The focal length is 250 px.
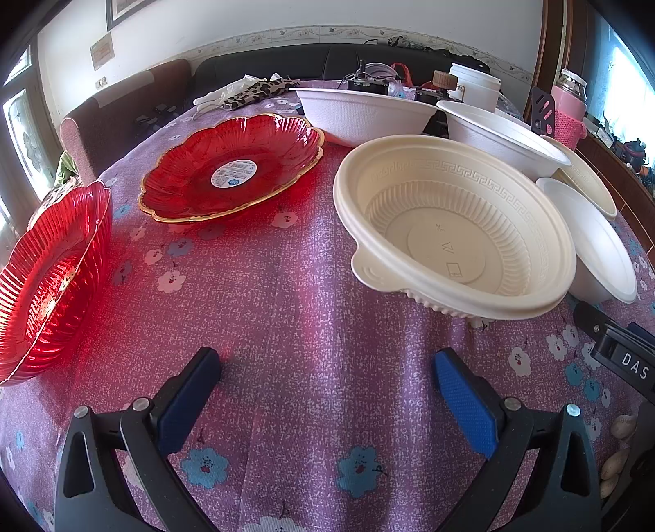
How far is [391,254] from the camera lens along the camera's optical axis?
3.42 inches

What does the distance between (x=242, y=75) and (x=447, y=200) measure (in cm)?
150.0

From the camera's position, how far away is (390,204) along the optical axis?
16.4 centimetres

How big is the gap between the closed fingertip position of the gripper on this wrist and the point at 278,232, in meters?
0.078

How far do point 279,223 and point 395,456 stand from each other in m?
0.152

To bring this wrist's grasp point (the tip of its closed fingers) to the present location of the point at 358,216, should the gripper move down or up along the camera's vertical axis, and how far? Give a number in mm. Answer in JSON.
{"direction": "up", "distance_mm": 59}

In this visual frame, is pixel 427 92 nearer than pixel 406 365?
No

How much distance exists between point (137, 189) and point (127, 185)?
0.100 feet

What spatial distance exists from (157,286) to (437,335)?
16.9 centimetres

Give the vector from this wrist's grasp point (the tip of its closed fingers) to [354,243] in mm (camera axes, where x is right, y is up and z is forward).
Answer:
(17, 54, 23)

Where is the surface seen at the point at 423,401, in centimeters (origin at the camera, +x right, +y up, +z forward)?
(4.3, -5.7, 9.8)

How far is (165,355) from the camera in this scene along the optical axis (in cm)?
11.1

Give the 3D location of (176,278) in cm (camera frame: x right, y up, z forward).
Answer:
(-9.7, -0.2, 14.1)

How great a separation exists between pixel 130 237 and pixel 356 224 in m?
0.193

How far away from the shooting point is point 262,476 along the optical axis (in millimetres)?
79

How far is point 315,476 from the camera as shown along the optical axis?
8.0cm

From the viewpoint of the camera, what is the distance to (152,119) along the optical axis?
864 mm

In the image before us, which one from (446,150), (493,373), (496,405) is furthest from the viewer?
(446,150)

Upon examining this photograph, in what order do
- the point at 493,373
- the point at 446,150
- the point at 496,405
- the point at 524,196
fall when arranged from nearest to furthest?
the point at 496,405 → the point at 493,373 → the point at 524,196 → the point at 446,150

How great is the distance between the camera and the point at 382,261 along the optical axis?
0.292 ft

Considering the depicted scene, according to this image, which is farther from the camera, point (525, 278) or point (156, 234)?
point (156, 234)

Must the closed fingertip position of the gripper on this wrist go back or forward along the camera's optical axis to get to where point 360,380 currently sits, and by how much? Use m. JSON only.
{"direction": "back", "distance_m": 0.025}

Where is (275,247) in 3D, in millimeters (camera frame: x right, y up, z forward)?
(-32, 17, 154)

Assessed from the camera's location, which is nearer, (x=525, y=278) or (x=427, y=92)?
(x=525, y=278)

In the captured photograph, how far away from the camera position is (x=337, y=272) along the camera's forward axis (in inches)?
5.53

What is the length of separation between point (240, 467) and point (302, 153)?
0.726ft

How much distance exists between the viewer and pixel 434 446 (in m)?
0.085
